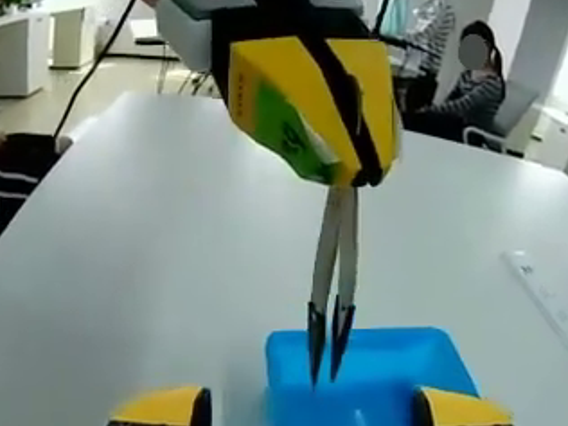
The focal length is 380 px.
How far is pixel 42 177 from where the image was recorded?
0.798 meters

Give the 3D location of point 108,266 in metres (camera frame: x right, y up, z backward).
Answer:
(-0.149, -0.044, -0.295)

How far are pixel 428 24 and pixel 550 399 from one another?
2322 mm

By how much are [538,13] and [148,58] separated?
435.0cm

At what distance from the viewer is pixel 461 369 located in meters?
0.204

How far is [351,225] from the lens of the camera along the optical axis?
11.0cm

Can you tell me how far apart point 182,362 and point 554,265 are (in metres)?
0.493

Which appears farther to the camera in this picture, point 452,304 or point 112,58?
point 112,58

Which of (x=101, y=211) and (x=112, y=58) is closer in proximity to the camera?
(x=101, y=211)

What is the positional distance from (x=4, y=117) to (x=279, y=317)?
9.716 ft

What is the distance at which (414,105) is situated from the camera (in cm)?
239.0

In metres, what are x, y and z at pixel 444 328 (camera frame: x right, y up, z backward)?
(0.142, -0.103, -0.305)

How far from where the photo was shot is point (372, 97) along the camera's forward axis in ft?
0.325

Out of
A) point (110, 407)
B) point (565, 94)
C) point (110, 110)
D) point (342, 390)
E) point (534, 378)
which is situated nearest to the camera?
point (110, 407)

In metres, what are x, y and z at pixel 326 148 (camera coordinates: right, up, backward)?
(0.010, 0.015, -0.088)

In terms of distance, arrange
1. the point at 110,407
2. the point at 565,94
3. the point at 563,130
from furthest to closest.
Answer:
the point at 565,94
the point at 563,130
the point at 110,407

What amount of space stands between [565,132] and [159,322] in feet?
10.748

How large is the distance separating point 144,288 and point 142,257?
3.8cm

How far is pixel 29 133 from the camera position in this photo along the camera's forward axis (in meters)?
0.866

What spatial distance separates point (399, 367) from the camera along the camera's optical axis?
0.239 meters

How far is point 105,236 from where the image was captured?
0.326m

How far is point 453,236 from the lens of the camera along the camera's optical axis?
1.471ft

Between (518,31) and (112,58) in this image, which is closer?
(518,31)
